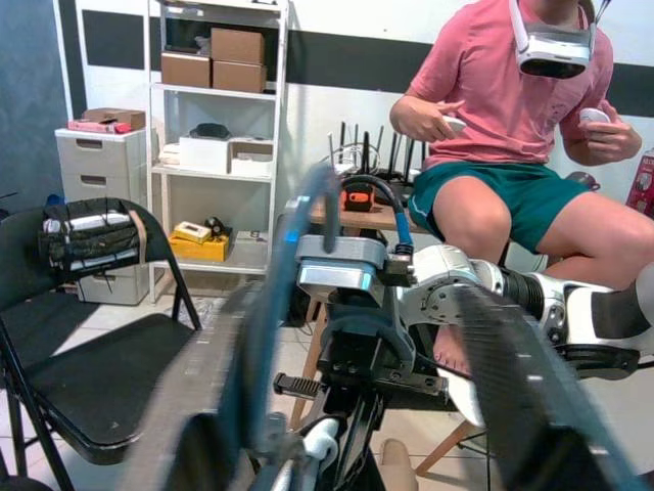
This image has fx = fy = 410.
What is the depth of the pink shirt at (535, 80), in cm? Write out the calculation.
True span: about 48.2 cm
Endpoints: (411, 86), (610, 77)
Span in the image = sqrt((610 - 411)^2 + (86 - 77)^2) = 199 px
Depth = focal length * true span / span in the image = 410 * 48.2 / 199 = 99.3 cm
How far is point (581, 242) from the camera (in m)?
0.891
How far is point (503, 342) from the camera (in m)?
0.081
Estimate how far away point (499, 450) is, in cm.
8.0
